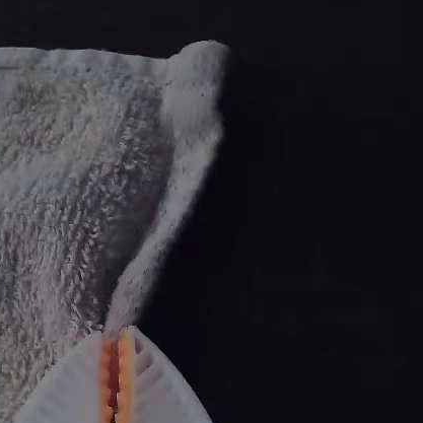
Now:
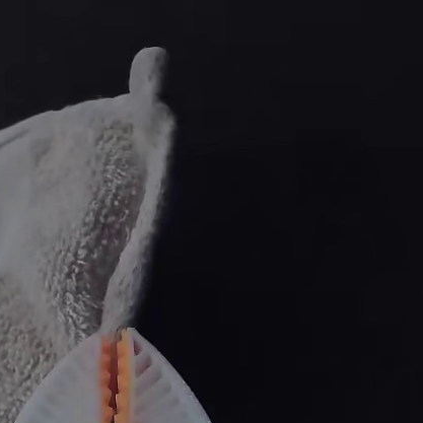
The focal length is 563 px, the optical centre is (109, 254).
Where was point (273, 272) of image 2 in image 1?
[255, 362]
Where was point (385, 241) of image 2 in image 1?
out of view
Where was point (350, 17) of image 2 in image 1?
out of view
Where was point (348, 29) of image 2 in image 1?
out of view
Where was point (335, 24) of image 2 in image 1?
out of view
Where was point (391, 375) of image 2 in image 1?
out of view
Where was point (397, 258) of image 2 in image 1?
out of view
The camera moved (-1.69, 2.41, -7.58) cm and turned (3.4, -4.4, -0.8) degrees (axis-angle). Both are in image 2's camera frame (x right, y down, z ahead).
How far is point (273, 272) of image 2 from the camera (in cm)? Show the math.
Match in image 1: (255, 362)
Lens distortion: too large to triangulate
Depth by eye ≈ 18.6 cm
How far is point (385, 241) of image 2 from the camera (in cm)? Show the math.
Match in image 1: out of view, so can't triangulate
Depth by eye ≈ 17.8 cm
